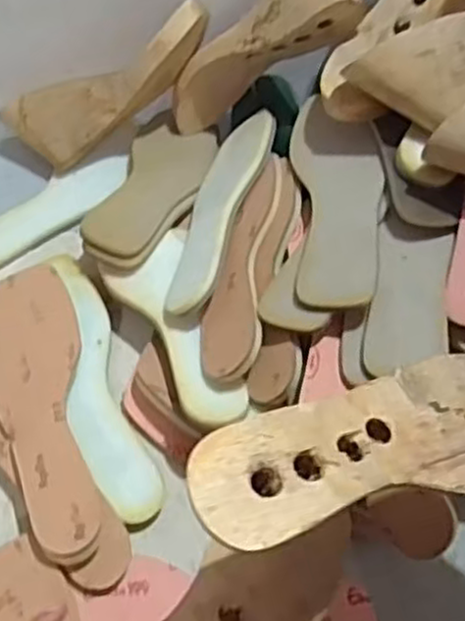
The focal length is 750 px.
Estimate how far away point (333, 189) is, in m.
0.615
